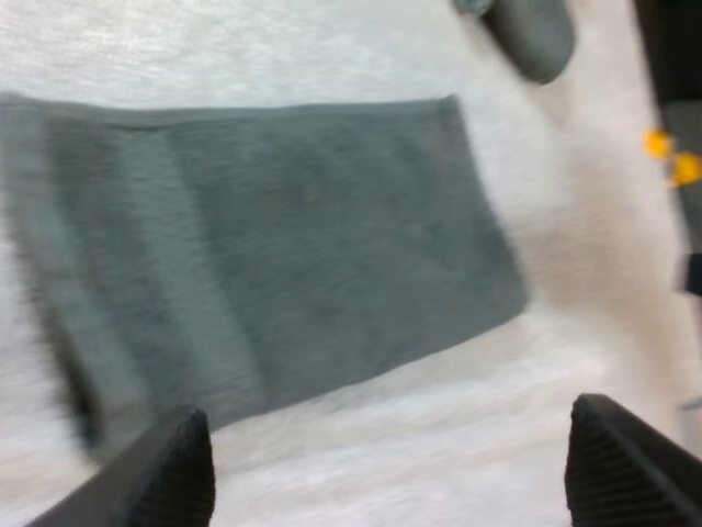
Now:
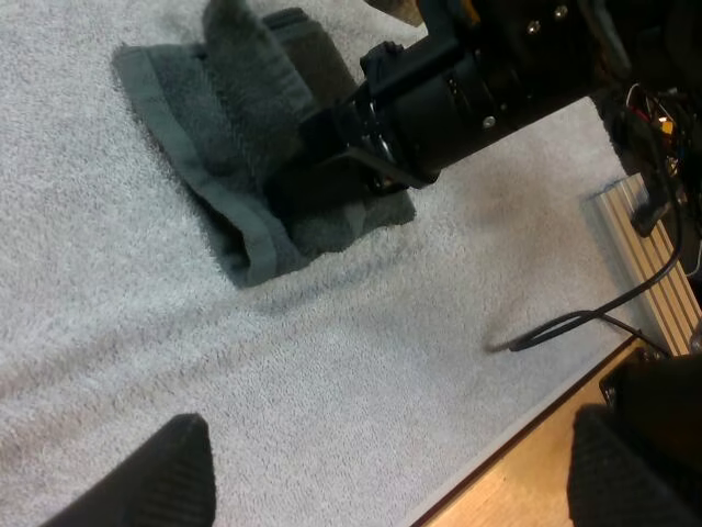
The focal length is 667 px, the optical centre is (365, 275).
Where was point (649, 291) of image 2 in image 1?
out of view
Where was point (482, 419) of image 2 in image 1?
out of view
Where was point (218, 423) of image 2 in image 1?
out of view
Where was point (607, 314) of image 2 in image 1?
out of view
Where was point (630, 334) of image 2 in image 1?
out of view
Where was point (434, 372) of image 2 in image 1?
out of view
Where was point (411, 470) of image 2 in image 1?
out of view
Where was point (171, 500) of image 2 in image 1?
on the gripper
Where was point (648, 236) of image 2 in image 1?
out of view
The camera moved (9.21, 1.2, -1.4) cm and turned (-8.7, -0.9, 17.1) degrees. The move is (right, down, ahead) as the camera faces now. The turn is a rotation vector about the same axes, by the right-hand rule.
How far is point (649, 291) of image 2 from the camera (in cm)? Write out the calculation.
In image 1: out of view, so can't triangulate
Depth by eye ≈ 61.9 cm
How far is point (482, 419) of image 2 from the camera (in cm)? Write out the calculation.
In image 1: out of view, so can't triangulate
Depth by eye ≈ 45.9 cm
